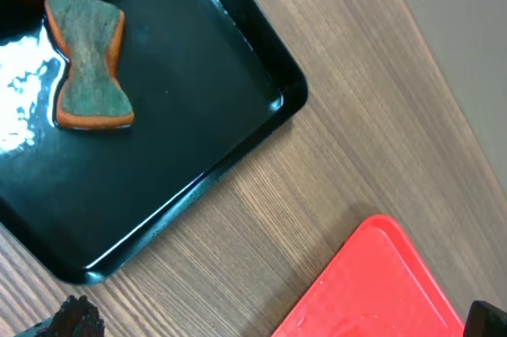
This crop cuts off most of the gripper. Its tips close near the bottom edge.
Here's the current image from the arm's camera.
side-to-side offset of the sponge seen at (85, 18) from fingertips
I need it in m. 0.147 meters to the left
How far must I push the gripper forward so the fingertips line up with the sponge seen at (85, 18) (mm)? 230 millimeters
